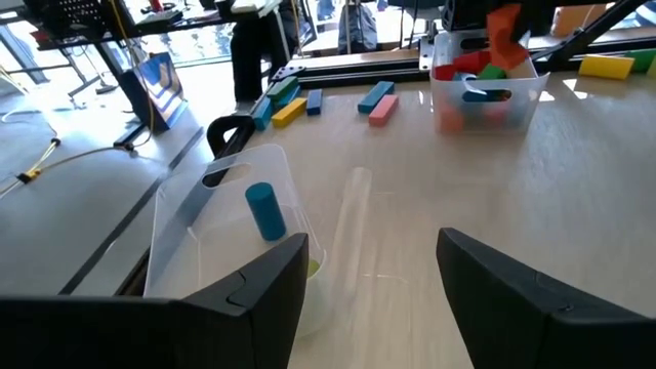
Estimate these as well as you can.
Q: How far does point (262, 142) lie from the point of view of this shot?
A: 542 mm
Q: what depth is point (464, 166) at
A: 415 mm
Q: Tell me how far into the scene point (408, 243) sits, measured from the camera.
A: 342 mm
